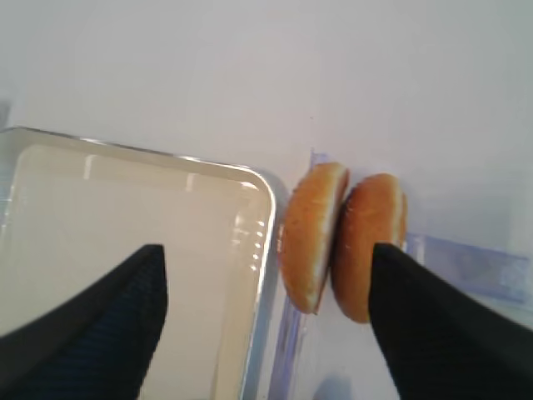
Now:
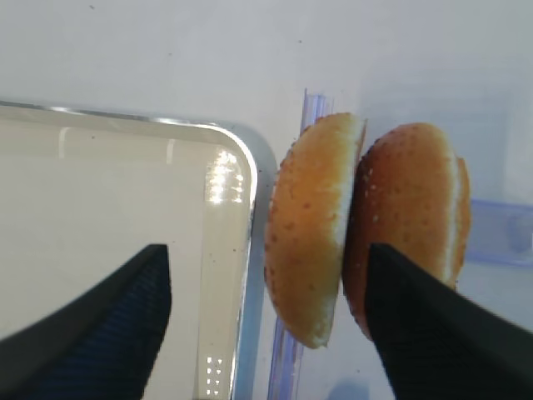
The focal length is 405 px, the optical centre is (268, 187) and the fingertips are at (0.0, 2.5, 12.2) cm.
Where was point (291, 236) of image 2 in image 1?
[296, 227]
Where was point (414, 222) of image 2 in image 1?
[372, 229]
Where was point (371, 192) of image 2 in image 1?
[349, 213]
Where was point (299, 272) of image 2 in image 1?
[300, 248]
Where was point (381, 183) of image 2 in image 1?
[355, 207]
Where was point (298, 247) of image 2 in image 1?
[300, 233]
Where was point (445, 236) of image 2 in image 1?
[391, 237]
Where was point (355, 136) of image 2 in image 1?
[338, 174]
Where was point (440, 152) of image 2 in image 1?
[391, 188]
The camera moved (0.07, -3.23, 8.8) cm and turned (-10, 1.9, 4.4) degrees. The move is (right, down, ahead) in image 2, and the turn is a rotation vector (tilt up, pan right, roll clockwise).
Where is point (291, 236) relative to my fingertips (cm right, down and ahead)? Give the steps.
In image 1: (296, 227)
Lens distortion: small
Corrected for the turn = (296, 227) rotated by (10, -1.9, -4.4) degrees = (283, 154)
Shift in y = 154 - 236 = -82 px
Pixels from centre = 154 - 187 = -33 px
Depth = (focal length * move down - pixels from centre * move ahead) / shift = (405 * (-3.23) - (-33) * 8.8) / (-82) = (-1308.15 - (-290.4)) / (-82) = -1017.75 / (-82) = 12.4 cm
Right of the camera = (x - centre x) * depth / focal length = (291 - 268) * 12.4 / 405 = 0.7 cm
Down from the camera = (y - centre y) * depth / focal length = (236 - 187) * 12.4 / 405 = 1.5 cm
From the fingertips = (right, down, depth) - fingertips = (0.7, 1.5, 12.4) - (0.0, 2.5, 12.2) = (0.7, -1.0, 0.2) cm
Between the fingers? maybe
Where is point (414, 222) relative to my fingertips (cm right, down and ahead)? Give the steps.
In image 1: (372, 229)
Lens distortion: small
Corrected for the turn = (372, 229) rotated by (10, -1.9, -4.4) degrees = (358, 151)
Shift in y = 151 - 222 = -71 px
Pixels from centre = 151 - 187 = -36 px
Depth = (focal length * move down - pixels from centre * move ahead) / shift = (405 * (-3.23) - (-36) * 8.8) / (-71) = (-1308.15 - (-316.8)) / (-71) = -991.35 / (-71) = 14.0 cm
Right of the camera = (x - centre x) * depth / focal length = (414 - 268) * 14.0 / 405 = 5.0 cm
Down from the camera = (y - centre y) * depth / focal length = (222 - 187) * 14.0 / 405 = 1.2 cm
From the fingertips = (right, down, depth) - fingertips = (5.0, 1.2, 14.0) - (0.0, 2.5, 12.2) = (5.0, -1.3, 1.8) cm
Between the fingers? no
